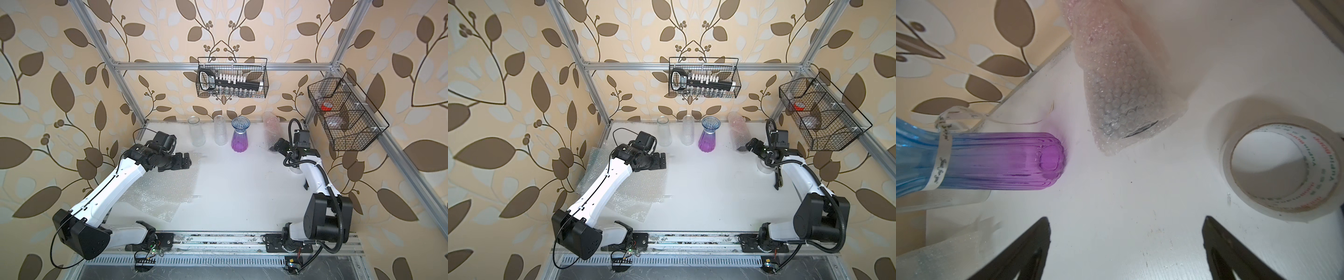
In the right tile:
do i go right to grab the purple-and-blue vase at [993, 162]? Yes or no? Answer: no
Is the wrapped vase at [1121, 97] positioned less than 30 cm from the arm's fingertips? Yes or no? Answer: yes
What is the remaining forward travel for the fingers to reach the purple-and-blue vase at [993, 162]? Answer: About 11.5 cm.
